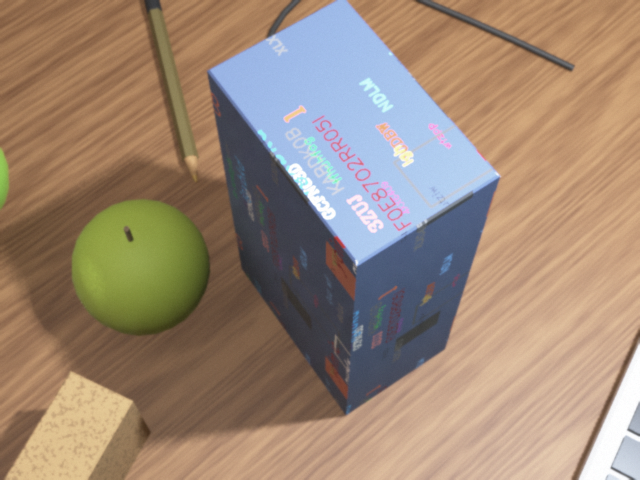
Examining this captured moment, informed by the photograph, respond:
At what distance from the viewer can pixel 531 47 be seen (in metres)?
0.537

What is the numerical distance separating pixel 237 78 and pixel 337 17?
4.2 centimetres

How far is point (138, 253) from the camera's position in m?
0.425

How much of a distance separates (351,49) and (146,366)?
0.195 meters

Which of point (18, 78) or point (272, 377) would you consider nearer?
point (272, 377)

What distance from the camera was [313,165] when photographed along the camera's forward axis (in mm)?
320

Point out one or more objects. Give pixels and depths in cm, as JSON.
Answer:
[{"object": "box", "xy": [349, 199], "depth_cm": 31.5}]

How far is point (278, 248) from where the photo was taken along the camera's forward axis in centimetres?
38.8

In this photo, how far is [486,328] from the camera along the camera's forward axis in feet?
1.541

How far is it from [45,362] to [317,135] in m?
0.208

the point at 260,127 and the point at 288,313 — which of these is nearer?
the point at 260,127

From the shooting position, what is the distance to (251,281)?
1.567ft

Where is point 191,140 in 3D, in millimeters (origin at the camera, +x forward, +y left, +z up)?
(508, 65, 51)

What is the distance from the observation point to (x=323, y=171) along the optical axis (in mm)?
319

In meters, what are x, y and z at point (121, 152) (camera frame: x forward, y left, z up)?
(0.513, 0.102, 0.045)

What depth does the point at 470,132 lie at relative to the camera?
517 mm

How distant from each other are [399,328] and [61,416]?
5.52 inches

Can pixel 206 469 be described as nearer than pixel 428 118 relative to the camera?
No
